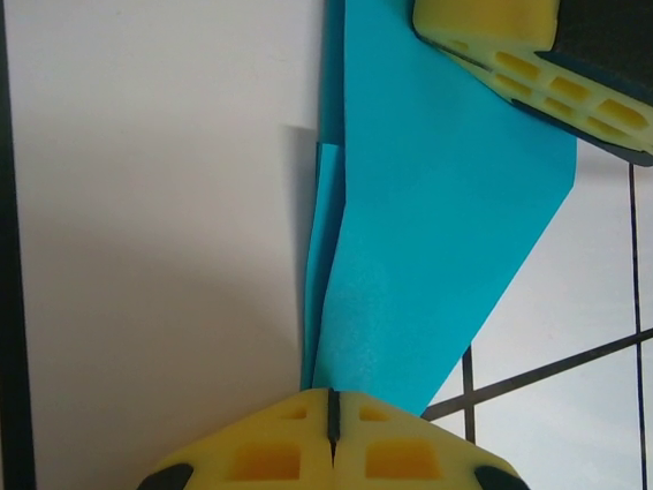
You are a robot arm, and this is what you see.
Depth of the surface at column 255, row 216 from the viewer?

~8.9 cm

the surface at column 536, row 401 further from lens than the surface at column 24, row 477
Yes or no?

yes

Measure how far the surface at column 255, row 216 and the surface at column 24, row 477 are from each other.

~5.6 cm

Estimate the camera's range to the surface at column 490, row 134.

~12.5 cm

Report the depth value at the surface at column 149, row 127.

~7.9 cm

